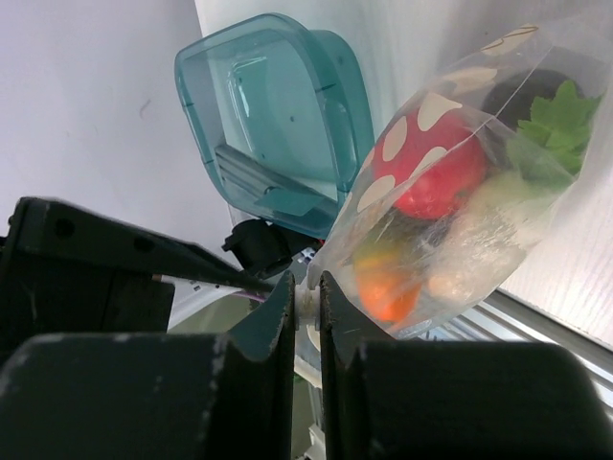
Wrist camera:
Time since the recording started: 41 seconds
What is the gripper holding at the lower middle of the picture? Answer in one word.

Bag

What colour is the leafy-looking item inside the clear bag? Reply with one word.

Green

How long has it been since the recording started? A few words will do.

41 seconds

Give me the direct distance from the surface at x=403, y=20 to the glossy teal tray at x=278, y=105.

Somewhere around 24.9 cm.

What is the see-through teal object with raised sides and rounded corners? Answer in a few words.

A plastic container

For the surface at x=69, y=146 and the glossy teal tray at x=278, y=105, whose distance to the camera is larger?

The farther one is the surface at x=69, y=146.

